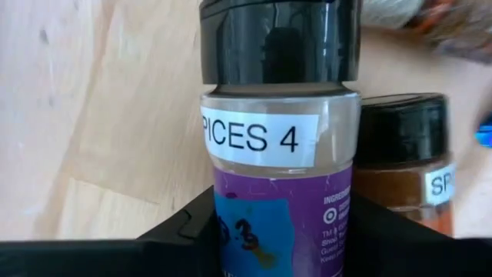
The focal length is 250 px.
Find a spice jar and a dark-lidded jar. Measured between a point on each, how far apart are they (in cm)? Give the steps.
Spice jar: pixel (403, 166), depth ≈ 8.3 cm
Dark-lidded jar: pixel (280, 108), depth ≈ 5.5 cm
Offset in the image plane ≈ 4.8 cm
Depth offset = 8.3 − 5.5 = 2.8 cm
Total distance = √(offset in the image plane² + depth offset²) = √(4.8² + 2.8²) = 5.6 cm
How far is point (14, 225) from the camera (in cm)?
12.8
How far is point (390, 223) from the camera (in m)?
0.064
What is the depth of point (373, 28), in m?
0.117
